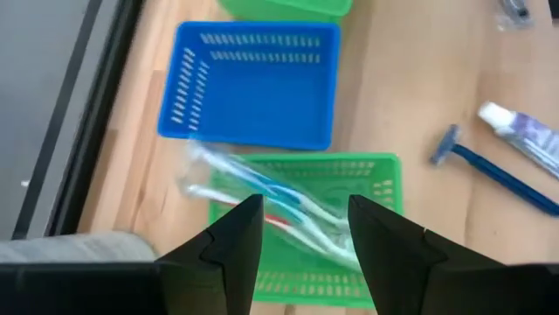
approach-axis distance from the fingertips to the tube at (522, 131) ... 14 centimetres
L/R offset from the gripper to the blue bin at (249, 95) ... 5 centimetres left
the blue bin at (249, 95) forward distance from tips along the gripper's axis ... 21 centimetres
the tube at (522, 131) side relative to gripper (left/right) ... Right
